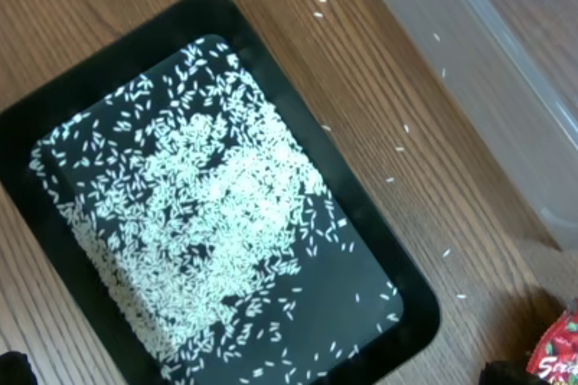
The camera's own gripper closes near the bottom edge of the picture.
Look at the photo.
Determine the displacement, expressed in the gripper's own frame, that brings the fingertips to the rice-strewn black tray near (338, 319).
Right by 0.055 meters; down by 0.136 meters; forward by 0.187 meters.
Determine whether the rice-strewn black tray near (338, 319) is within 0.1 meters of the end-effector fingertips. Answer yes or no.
No.
